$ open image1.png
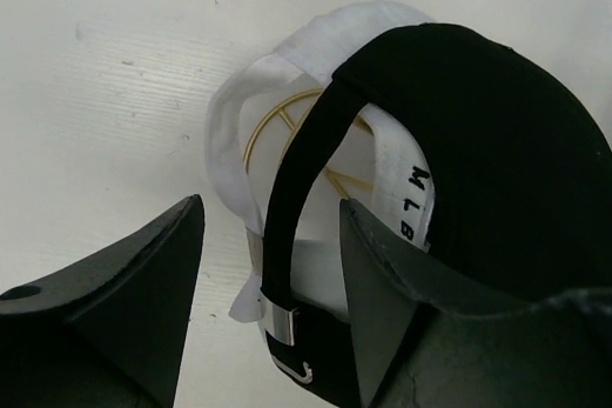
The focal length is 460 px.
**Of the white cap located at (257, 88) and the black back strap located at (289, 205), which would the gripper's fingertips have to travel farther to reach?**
white cap

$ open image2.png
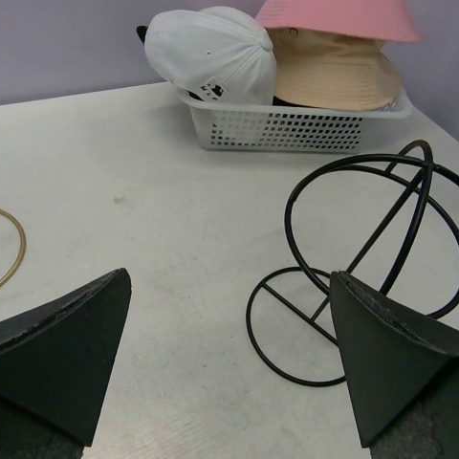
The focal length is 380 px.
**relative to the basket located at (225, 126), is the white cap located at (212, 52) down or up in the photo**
up

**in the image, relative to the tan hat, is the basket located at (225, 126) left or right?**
left

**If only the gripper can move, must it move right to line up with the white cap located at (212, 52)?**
No

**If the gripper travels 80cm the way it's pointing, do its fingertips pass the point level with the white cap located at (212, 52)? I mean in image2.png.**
Yes

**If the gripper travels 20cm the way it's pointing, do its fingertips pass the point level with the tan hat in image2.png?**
No

